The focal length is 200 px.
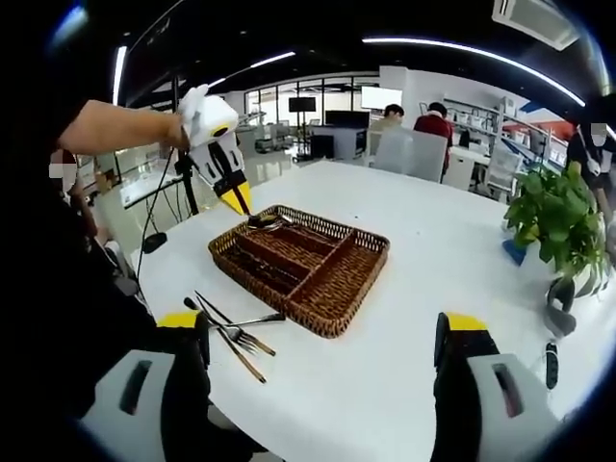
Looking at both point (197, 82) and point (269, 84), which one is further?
point (269, 84)

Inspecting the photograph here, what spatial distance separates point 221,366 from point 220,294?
0.165 meters

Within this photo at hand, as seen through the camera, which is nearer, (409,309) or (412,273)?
(409,309)

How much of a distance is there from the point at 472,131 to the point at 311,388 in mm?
5207

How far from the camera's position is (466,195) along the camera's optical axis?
0.841 metres

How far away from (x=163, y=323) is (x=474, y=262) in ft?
2.113

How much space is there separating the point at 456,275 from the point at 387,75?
5691 millimetres

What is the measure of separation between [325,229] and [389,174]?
0.709 metres

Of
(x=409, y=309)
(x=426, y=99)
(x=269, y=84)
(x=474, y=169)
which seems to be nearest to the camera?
(x=409, y=309)

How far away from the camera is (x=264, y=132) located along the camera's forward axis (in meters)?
5.248

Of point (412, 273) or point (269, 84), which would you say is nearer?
point (412, 273)

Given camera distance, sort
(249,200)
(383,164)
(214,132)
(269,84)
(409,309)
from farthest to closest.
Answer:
(269,84), (383,164), (409,309), (249,200), (214,132)

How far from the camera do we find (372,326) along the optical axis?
12.25 inches

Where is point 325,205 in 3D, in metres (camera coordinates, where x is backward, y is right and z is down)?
(-0.703, 0.024, -0.063)

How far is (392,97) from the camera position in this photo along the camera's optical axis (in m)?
2.574

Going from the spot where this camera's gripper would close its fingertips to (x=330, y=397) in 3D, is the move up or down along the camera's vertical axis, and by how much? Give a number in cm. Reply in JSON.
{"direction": "down", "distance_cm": 17.9}

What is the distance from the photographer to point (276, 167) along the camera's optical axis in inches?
159.71

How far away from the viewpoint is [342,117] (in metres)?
4.695

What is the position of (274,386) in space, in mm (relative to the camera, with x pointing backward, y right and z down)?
(-209, -61, 226)

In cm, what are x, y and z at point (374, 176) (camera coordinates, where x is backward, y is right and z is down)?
(-100.7, 29.1, -24.4)

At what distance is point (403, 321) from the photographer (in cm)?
31.6

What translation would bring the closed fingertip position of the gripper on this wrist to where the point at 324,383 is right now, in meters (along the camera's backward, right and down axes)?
(-0.091, -0.003, 0.169)

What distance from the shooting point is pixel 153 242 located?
476 millimetres

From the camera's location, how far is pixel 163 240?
1.658 ft

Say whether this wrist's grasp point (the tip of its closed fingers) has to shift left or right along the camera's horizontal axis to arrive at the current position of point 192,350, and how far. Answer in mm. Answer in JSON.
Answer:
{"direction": "left", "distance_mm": 63}

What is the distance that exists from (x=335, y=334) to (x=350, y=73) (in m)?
6.491

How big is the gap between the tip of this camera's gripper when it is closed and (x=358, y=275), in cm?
29.3
